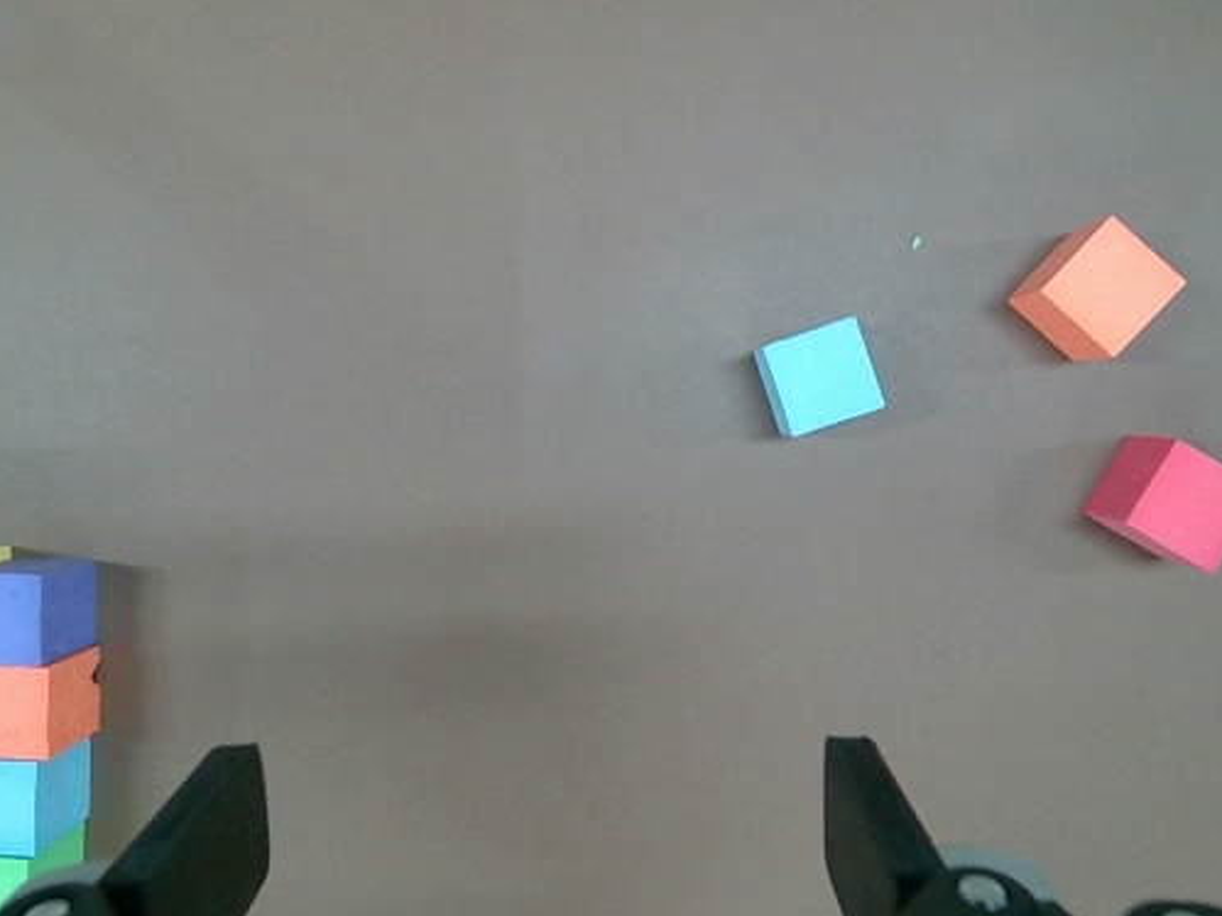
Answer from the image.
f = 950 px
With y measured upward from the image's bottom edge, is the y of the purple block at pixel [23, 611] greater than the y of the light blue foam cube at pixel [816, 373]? No
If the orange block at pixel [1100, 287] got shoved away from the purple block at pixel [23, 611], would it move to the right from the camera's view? Yes
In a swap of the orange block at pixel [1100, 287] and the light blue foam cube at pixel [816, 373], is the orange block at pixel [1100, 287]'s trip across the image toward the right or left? Left
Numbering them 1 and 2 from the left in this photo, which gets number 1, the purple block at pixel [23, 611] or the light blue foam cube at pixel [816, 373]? The purple block
